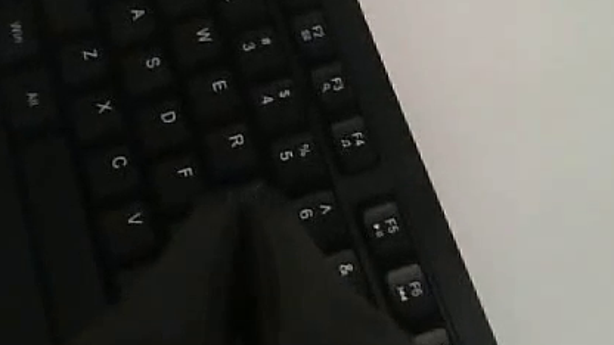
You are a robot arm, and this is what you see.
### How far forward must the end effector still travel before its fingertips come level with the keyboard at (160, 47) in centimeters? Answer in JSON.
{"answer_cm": 12.9}

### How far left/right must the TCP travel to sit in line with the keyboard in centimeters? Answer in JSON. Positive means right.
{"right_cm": -2.4}

